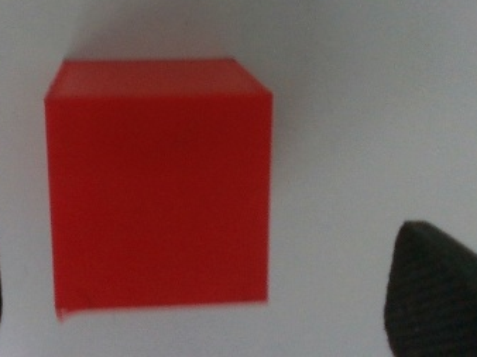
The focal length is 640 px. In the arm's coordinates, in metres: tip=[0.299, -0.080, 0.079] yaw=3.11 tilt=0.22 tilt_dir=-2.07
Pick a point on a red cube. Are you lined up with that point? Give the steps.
Red cube: pixel (158, 181)
Going straight down, the gripper lands at: (176, 239)
Offset right in the picture ≈ -0.004 m
Offset up in the picture ≈ 0.013 m
Picture right, in the arm's axes = (cos(yaw), sin(yaw)) = (cos(3.11), sin(3.11)) = (-1.000, 0.032)
Picture up, in the arm's axes = (-sin(yaw), cos(yaw)) = (-0.032, -1.000)
Move = offset right · picture right + offset up · picture up = -0.004 · (-1.000, 0.032) + 0.013 · (-0.032, -1.000) = (0.004, -0.013) m
New position = tip + move = (0.299, -0.080) + (0.004, -0.013) = (0.303, -0.093) m
Length of the move = √(0.004² + (-0.013)²) = 0.014 m
Lined up (within 0.02 m)? 0.014 < 0.02, so yes
